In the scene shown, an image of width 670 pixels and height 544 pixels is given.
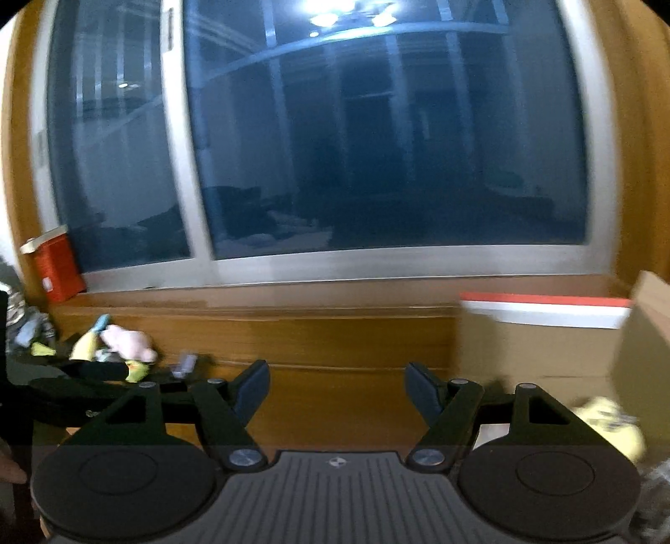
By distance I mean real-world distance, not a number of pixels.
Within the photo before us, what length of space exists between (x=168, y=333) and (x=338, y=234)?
0.341m

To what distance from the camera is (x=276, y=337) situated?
1.414 ft

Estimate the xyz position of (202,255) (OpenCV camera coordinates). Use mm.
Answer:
(-252, -63, 533)

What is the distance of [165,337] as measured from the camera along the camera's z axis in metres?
0.494

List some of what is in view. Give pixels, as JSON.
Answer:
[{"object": "small red carton", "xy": [57, 267]}, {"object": "large dark window", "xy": [376, 145]}, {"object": "yellow plush", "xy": [611, 423]}]

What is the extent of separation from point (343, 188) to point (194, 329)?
0.324 meters

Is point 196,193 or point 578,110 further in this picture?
point 196,193

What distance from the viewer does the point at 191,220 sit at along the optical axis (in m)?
0.507

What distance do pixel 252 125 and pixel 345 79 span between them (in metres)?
0.163

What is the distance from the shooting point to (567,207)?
0.371 meters

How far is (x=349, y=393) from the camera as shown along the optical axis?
1.259 feet

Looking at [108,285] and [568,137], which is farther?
[108,285]

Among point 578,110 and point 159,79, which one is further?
point 159,79

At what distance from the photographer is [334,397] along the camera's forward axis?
0.381 meters

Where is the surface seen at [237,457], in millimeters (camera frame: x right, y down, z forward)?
(-20, 34, 54)

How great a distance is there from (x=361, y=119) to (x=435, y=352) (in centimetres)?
34.1

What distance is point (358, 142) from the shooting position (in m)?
0.417

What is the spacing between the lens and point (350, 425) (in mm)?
333
